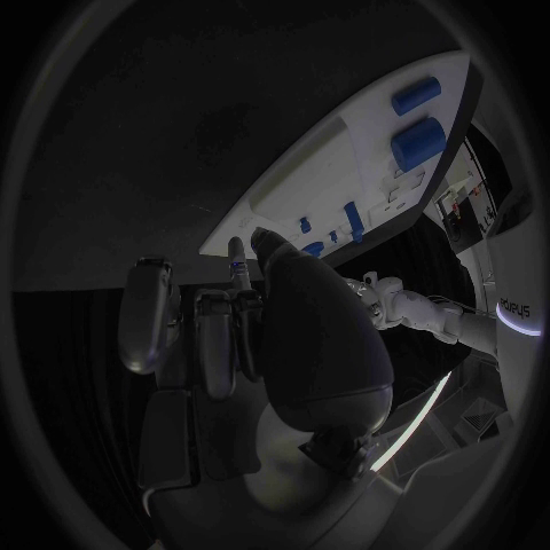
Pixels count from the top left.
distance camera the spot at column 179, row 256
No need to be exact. 21 centimetres
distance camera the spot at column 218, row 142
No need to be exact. 9 centimetres
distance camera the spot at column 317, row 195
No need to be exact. 16 centimetres
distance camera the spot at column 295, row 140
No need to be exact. 11 centimetres
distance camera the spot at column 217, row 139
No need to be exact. 9 centimetres
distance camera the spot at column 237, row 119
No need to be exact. 8 centimetres
